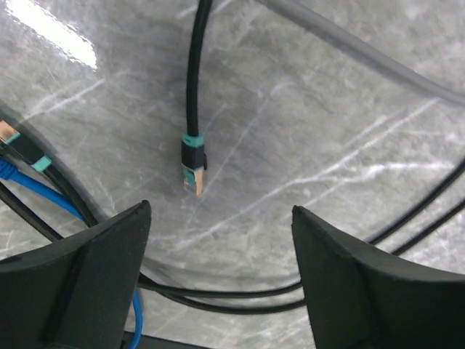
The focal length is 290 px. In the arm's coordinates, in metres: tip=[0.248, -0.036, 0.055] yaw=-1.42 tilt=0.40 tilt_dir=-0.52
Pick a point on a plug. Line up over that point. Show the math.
Plug: at (192, 149)
Where the gripper would land: (205, 168)
Gap right in the image ≈ -0.008 m
Gap up in the image ≈ 0.019 m
Image right, in the arm's axes = (cos(yaw), sin(yaw)) = (cos(-1.42), sin(-1.42)) = (0.150, -0.989)
Image up, in the arm's axes = (-sin(yaw), cos(yaw)) = (0.989, 0.150)
Move = gap right × image right + gap up × image up = -0.008 × (0.150, -0.989) + 0.019 × (0.989, 0.150) = (0.018, 0.011) m
New position = tip + move = (0.248, -0.036) + (0.018, 0.011) = (0.266, -0.025) m
Length of the move = √(0.018² + 0.011²) = 0.021 m
Already lined up (within 0.02 m)? 0.021 ≥ 0.02, so no
